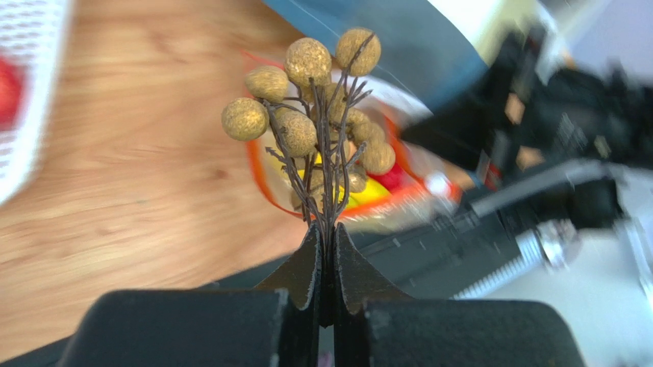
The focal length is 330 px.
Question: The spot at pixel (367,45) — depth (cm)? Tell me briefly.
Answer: Looks like 17.2 centimeters.

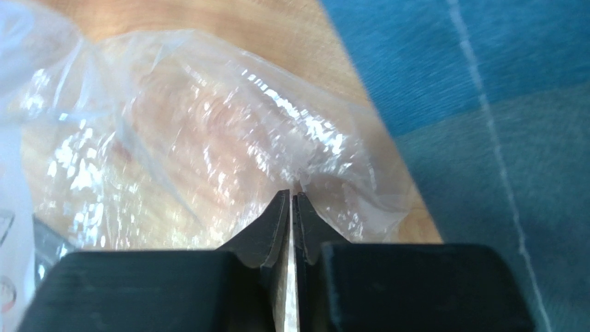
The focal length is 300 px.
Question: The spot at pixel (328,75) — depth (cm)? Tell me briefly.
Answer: Looks like 13.2 centimeters.

